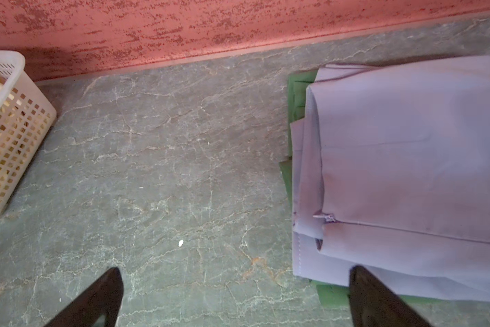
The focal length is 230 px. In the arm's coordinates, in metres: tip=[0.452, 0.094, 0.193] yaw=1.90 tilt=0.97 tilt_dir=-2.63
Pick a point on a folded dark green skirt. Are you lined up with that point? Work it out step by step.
Folded dark green skirt: at (297, 92)
Where the gripper would land, going straight down: (275, 283)
Gap right in the picture ≈ 0.047 m
Gap up in the picture ≈ 0.207 m
Picture right, in the arm's axes = (cos(yaw), sin(yaw)) = (cos(1.90), sin(1.90)) = (-0.323, 0.946)
Picture up, in the arm's axes = (-sin(yaw), cos(yaw)) = (-0.946, -0.323)
Move = gap right * picture right + gap up * picture up = 0.047 * (-0.323, 0.946) + 0.207 * (-0.946, -0.323) = (-0.211, -0.022) m
Target = tip + move = (0.452, 0.094) + (-0.211, -0.022) = (0.241, 0.072) m
Length of the move = sqrt((-0.211)^2 + (-0.022)^2) = 0.212 m
Lined up (within 0.02 m)? 0.212 >= 0.02, so no
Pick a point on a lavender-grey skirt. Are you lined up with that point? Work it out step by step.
Lavender-grey skirt: at (422, 149)
Where the gripper would land, going straight down: (275, 283)
Gap right in the picture ≈ 0.148 m
Gap up in the picture ≈ 0.104 m
Picture right, in the arm's axes = (cos(yaw), sin(yaw)) = (cos(1.90), sin(1.90)) = (-0.323, 0.946)
Picture up, in the arm's axes = (-sin(yaw), cos(yaw)) = (-0.946, -0.323)
Move = gap right * picture right + gap up * picture up = 0.148 * (-0.323, 0.946) + 0.104 * (-0.946, -0.323) = (-0.146, 0.106) m
Target = tip + move = (0.452, 0.094) + (-0.146, 0.106) = (0.306, 0.200) m
Length of the move = sqrt((-0.146)^2 + 0.106^2) = 0.180 m
Lined up (within 0.02 m)? 0.180 >= 0.02, so no
